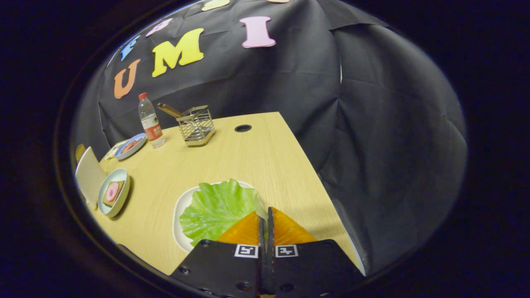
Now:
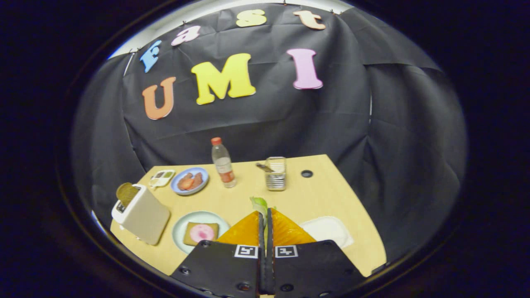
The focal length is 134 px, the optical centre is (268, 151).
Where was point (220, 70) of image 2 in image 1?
[175, 45]
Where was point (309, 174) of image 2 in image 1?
[247, 128]
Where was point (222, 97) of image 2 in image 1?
[173, 66]
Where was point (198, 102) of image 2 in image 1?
[153, 74]
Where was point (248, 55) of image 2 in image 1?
[202, 29]
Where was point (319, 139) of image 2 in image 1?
[278, 101]
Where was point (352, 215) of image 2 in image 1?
[291, 185]
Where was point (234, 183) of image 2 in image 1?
[162, 142]
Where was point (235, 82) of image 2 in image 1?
[186, 52]
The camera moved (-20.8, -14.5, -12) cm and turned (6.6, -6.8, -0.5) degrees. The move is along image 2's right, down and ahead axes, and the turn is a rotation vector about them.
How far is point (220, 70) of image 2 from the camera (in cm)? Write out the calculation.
In image 1: (175, 45)
Lens distortion: too large to triangulate
Depth by eye ≈ 59.2 cm
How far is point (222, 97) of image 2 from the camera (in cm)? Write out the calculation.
In image 1: (173, 66)
Lens distortion: too large to triangulate
Depth by eye ≈ 67.6 cm
